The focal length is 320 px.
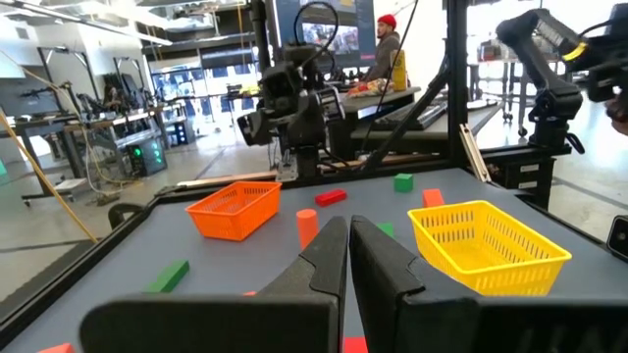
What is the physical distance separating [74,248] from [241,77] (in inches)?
120.45

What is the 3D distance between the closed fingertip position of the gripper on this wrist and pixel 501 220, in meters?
0.361

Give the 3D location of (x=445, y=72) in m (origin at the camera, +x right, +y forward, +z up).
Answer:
(0.286, 0.699, 0.238)

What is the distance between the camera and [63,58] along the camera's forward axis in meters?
4.053

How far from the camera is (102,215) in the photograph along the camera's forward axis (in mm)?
3254

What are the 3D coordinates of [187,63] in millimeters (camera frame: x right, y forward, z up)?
(-1871, 4590, 1694)

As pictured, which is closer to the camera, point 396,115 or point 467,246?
point 467,246

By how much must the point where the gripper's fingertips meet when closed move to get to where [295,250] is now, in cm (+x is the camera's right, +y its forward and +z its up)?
(-4.2, 37.6, -8.9)

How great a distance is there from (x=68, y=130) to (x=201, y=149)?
162.0 cm

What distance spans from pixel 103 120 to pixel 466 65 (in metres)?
4.414

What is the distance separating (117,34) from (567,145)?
17.774 feet

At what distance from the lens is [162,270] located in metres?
0.476

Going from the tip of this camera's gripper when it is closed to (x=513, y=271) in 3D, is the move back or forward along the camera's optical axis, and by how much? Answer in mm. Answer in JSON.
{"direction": "forward", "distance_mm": 192}

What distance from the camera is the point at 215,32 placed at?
4.653 m

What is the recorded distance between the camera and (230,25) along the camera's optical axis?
4.636m

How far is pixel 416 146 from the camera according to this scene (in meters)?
0.858

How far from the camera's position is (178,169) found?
13.109 feet

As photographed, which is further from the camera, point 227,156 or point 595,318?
point 227,156

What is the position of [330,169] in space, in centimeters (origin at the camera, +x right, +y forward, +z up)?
(3.4, 81.0, 2.7)

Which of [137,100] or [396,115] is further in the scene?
[137,100]

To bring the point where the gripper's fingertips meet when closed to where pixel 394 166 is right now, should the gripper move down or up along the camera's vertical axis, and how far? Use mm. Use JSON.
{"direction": "up", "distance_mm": 52}

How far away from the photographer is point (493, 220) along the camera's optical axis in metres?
0.411

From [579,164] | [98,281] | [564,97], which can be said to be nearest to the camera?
[98,281]

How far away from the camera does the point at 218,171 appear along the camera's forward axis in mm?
3653

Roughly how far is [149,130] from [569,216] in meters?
4.632

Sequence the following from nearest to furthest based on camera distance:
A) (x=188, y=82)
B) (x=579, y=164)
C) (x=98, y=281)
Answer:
(x=98, y=281), (x=579, y=164), (x=188, y=82)

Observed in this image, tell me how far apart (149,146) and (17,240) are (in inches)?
70.36
